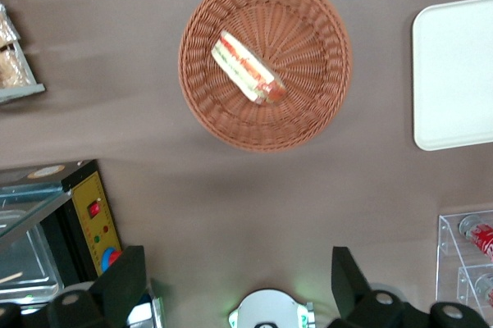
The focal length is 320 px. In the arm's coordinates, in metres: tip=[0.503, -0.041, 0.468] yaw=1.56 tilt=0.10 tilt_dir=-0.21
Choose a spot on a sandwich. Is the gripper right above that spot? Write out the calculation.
Sandwich: at (248, 69)
Where the gripper would land: (261, 113)
Error right in the image ~ -0.018 m
Error up in the image ~ 0.083 m
Image right, in the arm's axes = (cos(yaw), sin(yaw)) = (cos(1.56), sin(1.56)) = (0.011, 1.000)
Image up, in the arm's axes = (-sin(yaw), cos(yaw)) = (-1.000, 0.011)
Move = error right * image right + error up * image up = -0.018 * (0.011, 1.000) + 0.083 * (-1.000, 0.011) = (-0.083, -0.017) m
New position = tip + move = (0.503, -0.041) + (-0.083, -0.017) = (0.420, -0.058) m
Length of the move = sqrt((-0.083)**2 + (-0.017)**2) = 0.085 m
Lined up (within 0.02 m)? 0.085 >= 0.02, so no
